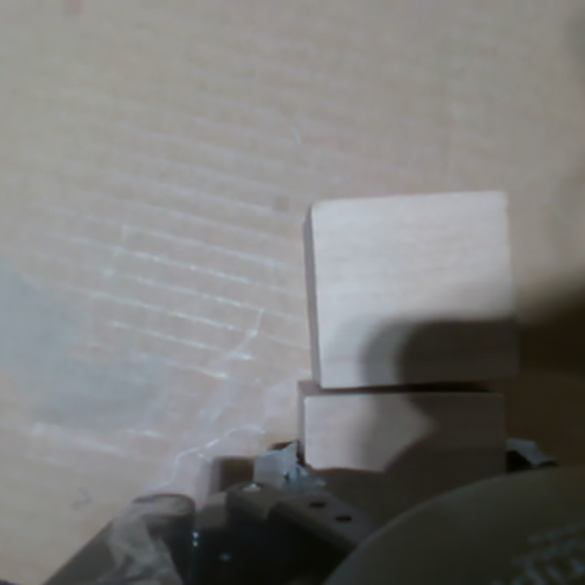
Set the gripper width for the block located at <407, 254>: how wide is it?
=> 5.2 cm
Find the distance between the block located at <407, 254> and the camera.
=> 18.9 cm
